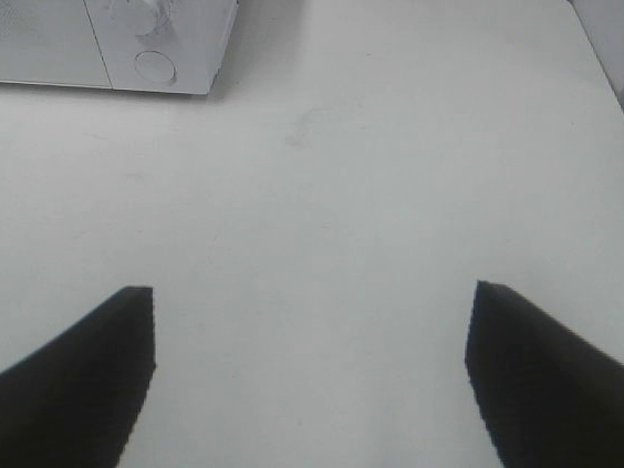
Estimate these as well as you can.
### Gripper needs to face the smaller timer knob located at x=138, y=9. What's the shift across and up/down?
Left: 13.0 centimetres / up: 4.3 centimetres

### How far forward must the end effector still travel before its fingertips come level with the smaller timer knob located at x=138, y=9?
About 36.0 centimetres

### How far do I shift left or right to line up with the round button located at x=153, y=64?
Left: 13.4 centimetres

